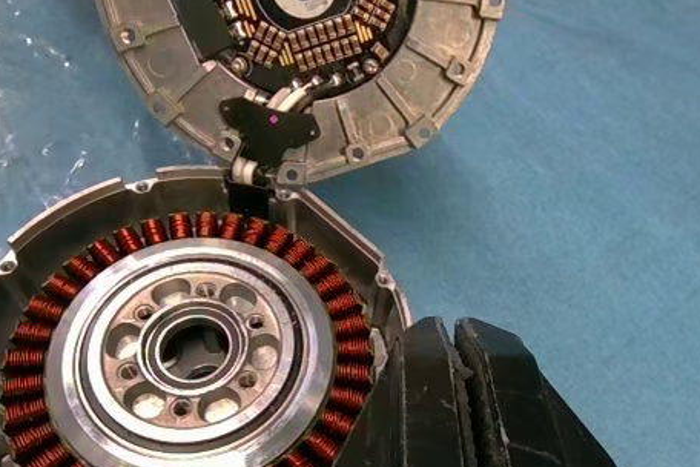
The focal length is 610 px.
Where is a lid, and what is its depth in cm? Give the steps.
Location: (336, 25)
Edge pixels: (115, 47), (490, 47)
Apparent size = 490 - 115 = 375 px
Actual size ≈ 8.9 cm
Distance = focal length * actual size / apparent size = 610 * 8.9 / 375 = 14.5 cm
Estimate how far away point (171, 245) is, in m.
0.145
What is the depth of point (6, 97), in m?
0.196
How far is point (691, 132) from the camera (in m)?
0.239
